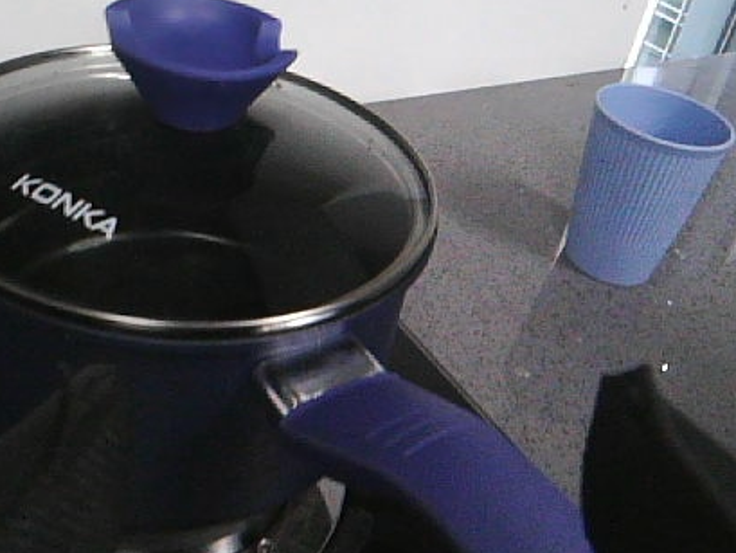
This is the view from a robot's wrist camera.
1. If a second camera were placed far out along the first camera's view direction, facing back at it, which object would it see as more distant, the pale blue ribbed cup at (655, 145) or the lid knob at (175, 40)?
The lid knob.
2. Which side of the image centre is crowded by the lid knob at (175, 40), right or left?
Left.
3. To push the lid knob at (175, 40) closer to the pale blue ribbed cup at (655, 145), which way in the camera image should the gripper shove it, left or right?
Right.
